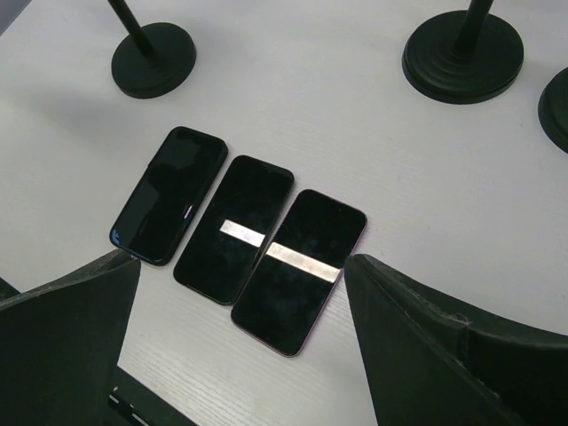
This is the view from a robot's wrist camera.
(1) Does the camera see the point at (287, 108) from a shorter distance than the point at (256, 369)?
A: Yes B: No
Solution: B
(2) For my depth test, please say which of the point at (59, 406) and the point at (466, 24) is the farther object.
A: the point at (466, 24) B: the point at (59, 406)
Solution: A
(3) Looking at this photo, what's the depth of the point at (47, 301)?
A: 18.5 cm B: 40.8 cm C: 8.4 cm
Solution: C
